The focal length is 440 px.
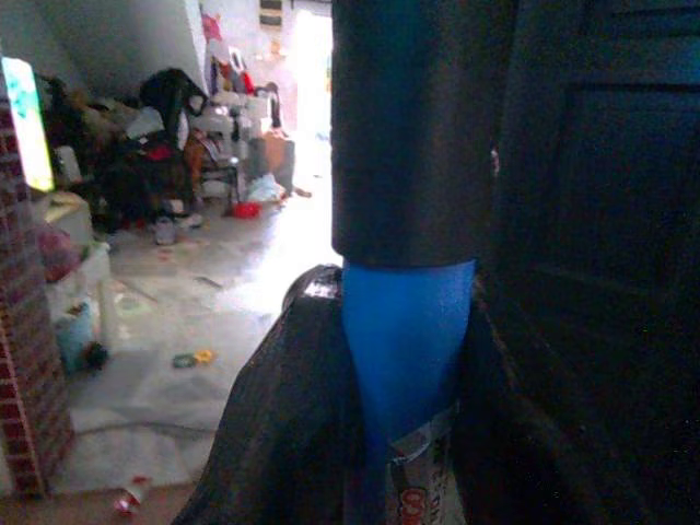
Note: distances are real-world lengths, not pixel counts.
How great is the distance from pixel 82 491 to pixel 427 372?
128.2 centimetres

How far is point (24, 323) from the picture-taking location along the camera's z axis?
960 mm

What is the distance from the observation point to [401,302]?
6.5 cm

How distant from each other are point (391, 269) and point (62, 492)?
51.44 inches

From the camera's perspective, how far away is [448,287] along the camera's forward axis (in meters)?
0.065

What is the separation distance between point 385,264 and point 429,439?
0.031m

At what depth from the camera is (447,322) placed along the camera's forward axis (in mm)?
67

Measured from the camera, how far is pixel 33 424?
981mm

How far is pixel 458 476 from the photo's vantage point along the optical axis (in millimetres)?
73

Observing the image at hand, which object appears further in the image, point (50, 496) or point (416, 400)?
point (50, 496)

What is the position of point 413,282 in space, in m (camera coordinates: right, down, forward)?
(0.009, 0.003, 0.064)

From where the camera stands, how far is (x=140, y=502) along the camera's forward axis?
3.321ft

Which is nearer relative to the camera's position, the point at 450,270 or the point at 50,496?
the point at 450,270

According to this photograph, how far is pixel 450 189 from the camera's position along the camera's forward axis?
0.198ft

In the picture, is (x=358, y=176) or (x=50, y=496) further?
(x=50, y=496)

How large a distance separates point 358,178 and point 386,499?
0.175 ft

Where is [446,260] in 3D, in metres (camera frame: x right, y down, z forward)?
(0.014, 0.000, 0.063)

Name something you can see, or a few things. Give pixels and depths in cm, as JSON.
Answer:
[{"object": "blue handle", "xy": [403, 338], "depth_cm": 6.6}]
